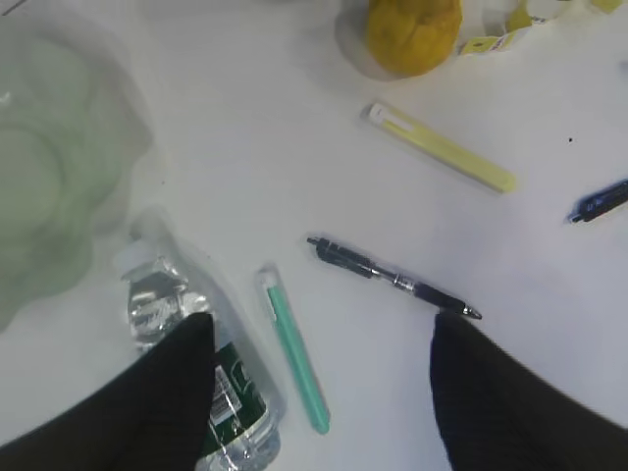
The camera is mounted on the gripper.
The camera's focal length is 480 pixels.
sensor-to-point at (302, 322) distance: 37.8cm
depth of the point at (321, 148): 38.7cm
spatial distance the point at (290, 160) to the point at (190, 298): 13.4cm
